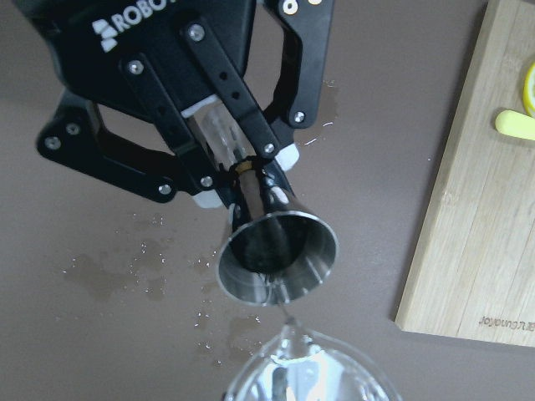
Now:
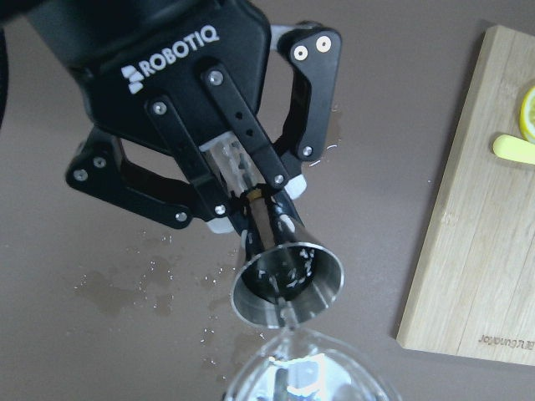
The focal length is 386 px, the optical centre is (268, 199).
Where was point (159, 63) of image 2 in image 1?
[133, 16]
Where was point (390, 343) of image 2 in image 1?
[389, 326]
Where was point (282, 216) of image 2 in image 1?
[274, 188]
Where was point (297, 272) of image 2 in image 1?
[288, 245]
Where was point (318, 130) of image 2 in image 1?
[311, 94]
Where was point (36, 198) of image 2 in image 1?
[20, 179]
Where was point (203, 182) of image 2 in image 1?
[187, 151]
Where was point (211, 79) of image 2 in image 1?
[192, 34]
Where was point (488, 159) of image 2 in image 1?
[490, 135]
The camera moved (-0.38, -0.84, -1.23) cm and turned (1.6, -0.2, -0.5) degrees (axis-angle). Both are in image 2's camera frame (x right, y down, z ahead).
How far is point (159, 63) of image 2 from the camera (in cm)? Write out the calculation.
Match in image 1: (133, 16)
Lens distortion: small
Corrected for the turn = (133, 16) rotated by (-1.6, 0.2, 0.5) degrees = (138, 28)
Parallax in y = 28 - 63 = -35 px
Pixels from centre = 28 - 199 = -171 px
Depth = (focal length * move down - pixels from centre * move ahead) / parallax = (386 * (-0.84) - (-171) * (-1.23)) / (-35) = (-324.24 - 210.33) / (-35) = -534.57 / (-35) = 15.3 cm
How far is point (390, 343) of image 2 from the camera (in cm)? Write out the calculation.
Match in image 1: (389, 326)
Lens distortion: small
Corrected for the turn = (389, 326) rotated by (-1.6, 0.2, 0.5) degrees = (390, 339)
Parallax in y = 339 - 343 = -4 px, too small to triangulate
Estimated depth ≈ 41.9 cm
